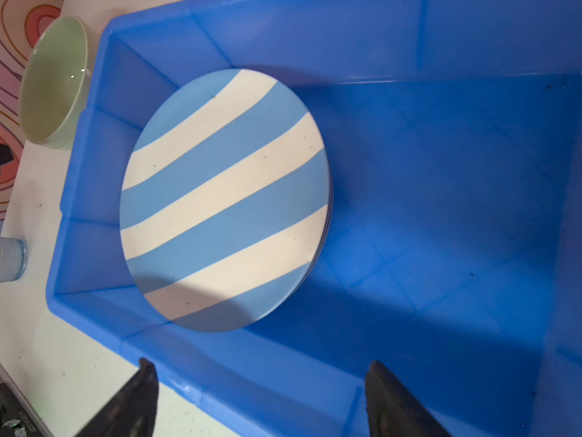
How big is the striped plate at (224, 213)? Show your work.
Physical span: about 20.0 cm
Edges: (225, 70), (225, 330)
Span in pixels = 330 - 70 = 260 px
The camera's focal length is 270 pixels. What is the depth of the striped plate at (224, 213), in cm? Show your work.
Depth = focal length * physical span / span in pixels = 270 * 20.0 / 260 = 20.8 cm
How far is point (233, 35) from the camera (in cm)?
20.6
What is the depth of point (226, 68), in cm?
25.1
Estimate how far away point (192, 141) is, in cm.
24.8
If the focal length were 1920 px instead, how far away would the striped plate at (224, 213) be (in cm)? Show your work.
Depth = focal length * physical span / span in pixels = 1920 * 20.0 / 260 = 147.7 cm
